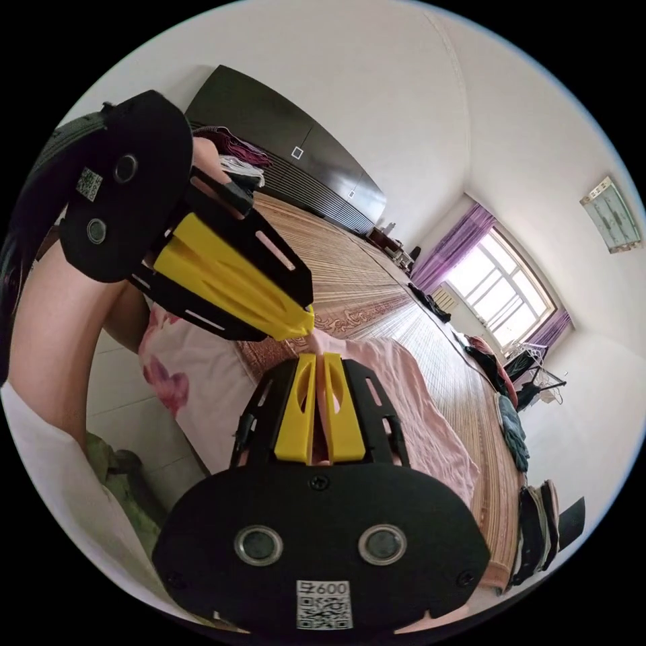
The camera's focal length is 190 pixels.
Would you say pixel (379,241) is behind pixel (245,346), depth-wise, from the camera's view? yep
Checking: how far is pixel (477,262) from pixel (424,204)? about 8.2 ft
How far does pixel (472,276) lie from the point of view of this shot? about 13.7 ft
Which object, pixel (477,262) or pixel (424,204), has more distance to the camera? pixel (477,262)
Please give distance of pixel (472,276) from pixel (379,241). about 11.6 ft
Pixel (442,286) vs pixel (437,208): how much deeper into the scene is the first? about 3.7 ft
